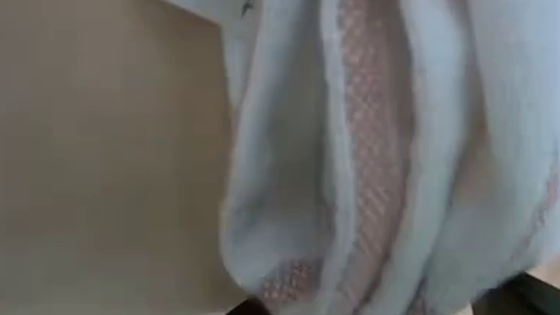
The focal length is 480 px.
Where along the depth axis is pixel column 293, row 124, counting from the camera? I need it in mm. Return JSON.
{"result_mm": 76}
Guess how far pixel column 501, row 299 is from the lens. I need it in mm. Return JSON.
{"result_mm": 79}
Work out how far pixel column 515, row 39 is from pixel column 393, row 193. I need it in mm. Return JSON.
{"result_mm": 28}
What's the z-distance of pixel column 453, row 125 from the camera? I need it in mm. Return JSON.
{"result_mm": 69}
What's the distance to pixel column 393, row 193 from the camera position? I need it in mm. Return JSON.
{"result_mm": 72}
